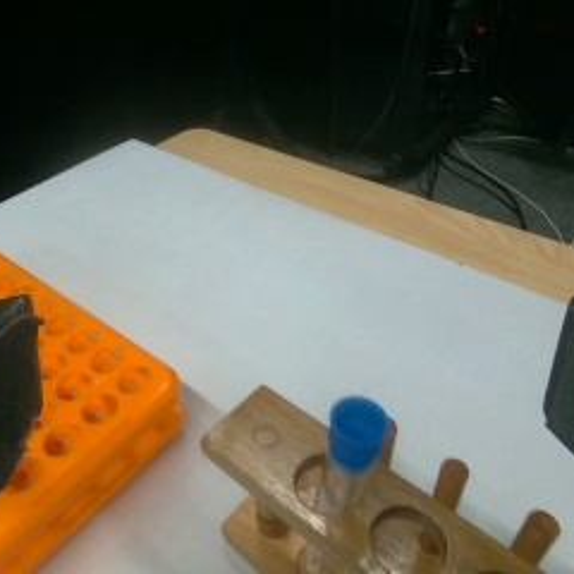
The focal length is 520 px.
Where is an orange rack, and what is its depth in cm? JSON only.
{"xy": [111, 419], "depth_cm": 24.6}
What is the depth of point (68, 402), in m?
0.26
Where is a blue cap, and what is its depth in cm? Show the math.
Pixel: (359, 424)
Edge pixels: (359, 398), (359, 472)
Apparent span = 472 - 398 = 74 px
True span ≈ 2.1 cm
Distance = focal length · true span / apparent span = 520 · 2.1 / 74 = 14.8 cm
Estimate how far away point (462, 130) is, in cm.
187.8
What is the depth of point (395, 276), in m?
0.38
